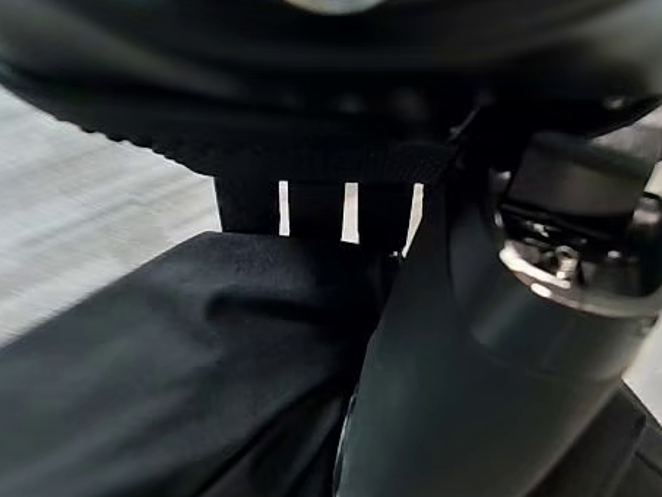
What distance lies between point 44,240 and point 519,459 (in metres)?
0.652

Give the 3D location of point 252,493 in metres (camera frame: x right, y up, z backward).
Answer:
(-0.015, -0.046, -0.084)

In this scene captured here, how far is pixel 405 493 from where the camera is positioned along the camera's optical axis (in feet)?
0.221

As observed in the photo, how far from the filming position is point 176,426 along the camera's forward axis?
0.086m

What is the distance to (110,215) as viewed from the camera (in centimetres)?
62.0

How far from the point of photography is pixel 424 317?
5.7 cm

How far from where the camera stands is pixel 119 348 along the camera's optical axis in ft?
0.315

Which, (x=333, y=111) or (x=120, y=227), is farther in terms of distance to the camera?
(x=120, y=227)

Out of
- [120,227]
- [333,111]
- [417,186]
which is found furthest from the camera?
[120,227]

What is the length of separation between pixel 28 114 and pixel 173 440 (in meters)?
0.749

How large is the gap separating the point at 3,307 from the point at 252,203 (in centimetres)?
55.9

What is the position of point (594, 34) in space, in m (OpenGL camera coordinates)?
(0.025, 0.020, -0.041)

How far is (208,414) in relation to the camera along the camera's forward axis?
8.7 cm

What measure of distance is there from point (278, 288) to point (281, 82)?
0.190 feet

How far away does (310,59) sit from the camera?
0.145ft

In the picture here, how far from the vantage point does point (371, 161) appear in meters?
0.060

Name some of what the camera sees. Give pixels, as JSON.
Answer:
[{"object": "bunched black garment", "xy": [119, 411]}]
